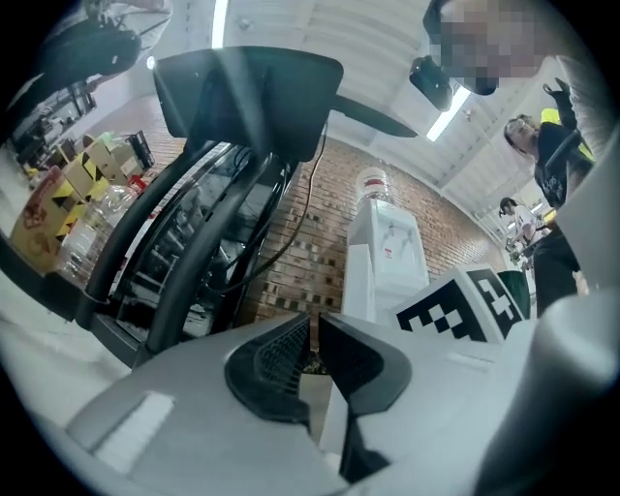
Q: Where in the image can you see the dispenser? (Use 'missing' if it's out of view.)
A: (393, 241)
